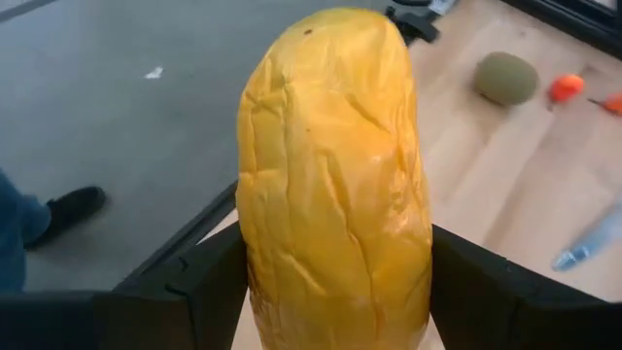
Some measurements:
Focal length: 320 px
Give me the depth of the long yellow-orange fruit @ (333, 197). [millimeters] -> 74
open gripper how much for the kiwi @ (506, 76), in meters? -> 0.068
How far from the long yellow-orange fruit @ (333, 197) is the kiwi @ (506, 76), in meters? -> 0.375
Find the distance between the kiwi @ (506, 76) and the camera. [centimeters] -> 35.4
